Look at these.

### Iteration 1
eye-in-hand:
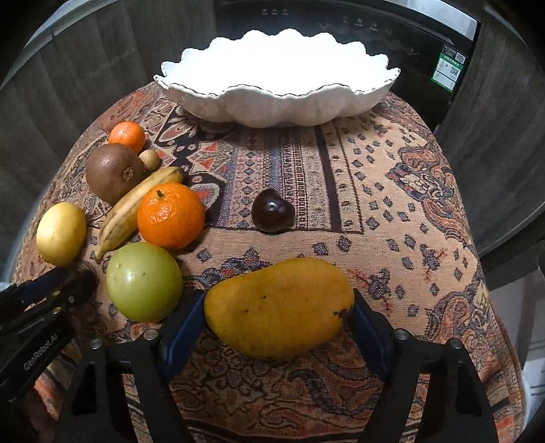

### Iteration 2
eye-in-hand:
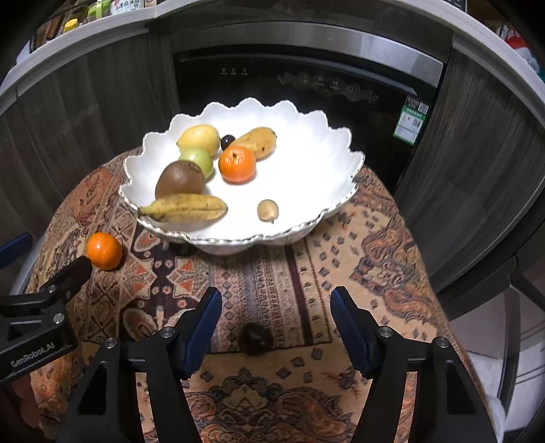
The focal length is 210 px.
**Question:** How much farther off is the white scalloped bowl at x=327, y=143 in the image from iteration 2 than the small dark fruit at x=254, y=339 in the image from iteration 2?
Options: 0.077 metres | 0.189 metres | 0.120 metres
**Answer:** 0.120 metres

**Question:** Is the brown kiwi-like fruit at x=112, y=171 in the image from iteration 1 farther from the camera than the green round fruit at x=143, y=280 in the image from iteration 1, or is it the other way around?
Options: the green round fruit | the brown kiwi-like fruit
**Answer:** the brown kiwi-like fruit

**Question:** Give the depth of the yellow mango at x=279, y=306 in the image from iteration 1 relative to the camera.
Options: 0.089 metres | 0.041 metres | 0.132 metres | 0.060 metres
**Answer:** 0.089 metres

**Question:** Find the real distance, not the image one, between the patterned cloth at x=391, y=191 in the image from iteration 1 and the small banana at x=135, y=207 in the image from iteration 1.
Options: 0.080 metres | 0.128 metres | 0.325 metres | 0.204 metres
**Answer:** 0.204 metres

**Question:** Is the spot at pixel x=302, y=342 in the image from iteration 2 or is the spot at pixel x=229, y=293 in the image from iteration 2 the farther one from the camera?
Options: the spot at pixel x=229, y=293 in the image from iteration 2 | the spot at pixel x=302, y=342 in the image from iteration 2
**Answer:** the spot at pixel x=229, y=293 in the image from iteration 2

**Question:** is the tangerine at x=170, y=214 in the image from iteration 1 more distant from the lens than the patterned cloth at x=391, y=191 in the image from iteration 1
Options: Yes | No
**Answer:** No

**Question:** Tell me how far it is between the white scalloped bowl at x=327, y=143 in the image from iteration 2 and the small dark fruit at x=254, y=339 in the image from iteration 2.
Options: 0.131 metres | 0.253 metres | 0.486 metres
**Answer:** 0.253 metres

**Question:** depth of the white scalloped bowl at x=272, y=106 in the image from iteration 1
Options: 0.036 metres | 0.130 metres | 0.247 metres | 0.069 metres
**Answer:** 0.130 metres

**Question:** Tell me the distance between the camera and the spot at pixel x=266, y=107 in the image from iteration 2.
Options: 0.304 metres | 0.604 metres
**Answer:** 0.304 metres

